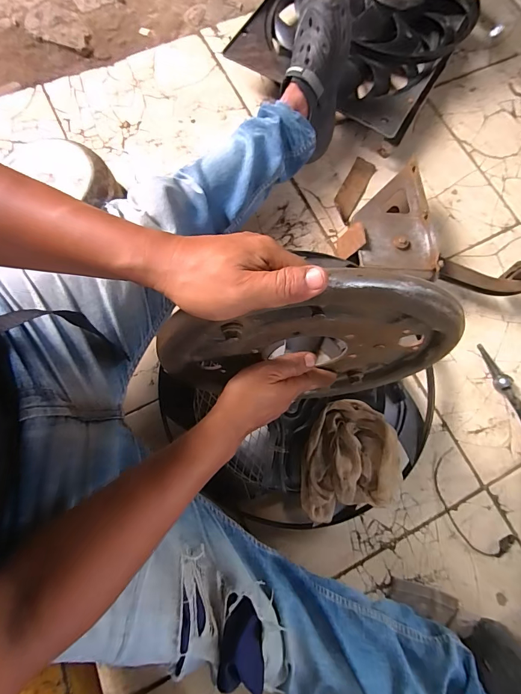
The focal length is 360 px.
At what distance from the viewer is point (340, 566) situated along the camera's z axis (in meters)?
0.598

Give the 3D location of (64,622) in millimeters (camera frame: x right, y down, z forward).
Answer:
(-138, 193, 255)

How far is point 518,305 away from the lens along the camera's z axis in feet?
2.348

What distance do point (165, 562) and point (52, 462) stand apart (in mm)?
160

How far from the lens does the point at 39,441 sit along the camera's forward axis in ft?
1.157

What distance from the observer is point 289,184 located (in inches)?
30.88

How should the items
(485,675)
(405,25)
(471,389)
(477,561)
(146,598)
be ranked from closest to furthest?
(146,598)
(485,675)
(477,561)
(471,389)
(405,25)

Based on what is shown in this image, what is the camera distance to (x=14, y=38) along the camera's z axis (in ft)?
2.676

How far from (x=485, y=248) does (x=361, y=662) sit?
29.53 inches

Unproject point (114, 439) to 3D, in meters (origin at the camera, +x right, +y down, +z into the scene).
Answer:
(-0.175, 0.111, 0.433)

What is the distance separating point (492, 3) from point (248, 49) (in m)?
0.667

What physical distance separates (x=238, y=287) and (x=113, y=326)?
289mm

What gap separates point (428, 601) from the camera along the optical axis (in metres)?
0.580

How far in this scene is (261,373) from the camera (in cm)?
37.3

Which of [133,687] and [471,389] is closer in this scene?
[133,687]

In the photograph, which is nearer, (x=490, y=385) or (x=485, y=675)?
(x=485, y=675)

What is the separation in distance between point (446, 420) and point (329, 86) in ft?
2.139

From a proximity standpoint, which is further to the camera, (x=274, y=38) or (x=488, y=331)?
(x=274, y=38)

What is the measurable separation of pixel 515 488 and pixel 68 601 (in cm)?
68.4

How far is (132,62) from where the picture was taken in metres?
0.837

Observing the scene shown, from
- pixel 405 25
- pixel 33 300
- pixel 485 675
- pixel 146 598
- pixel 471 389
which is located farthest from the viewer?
pixel 405 25

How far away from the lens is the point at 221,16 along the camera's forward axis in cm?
88.4

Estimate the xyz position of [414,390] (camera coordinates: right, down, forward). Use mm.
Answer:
(286, 81, 674)
